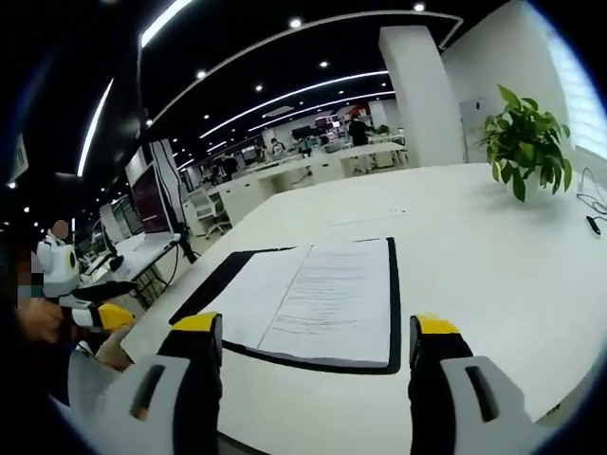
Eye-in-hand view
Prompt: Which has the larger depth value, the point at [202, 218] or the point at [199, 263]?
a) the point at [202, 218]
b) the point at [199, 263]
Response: a

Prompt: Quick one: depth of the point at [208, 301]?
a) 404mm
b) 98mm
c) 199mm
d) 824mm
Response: a

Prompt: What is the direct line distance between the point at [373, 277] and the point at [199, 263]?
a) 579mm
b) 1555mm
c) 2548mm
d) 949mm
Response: a

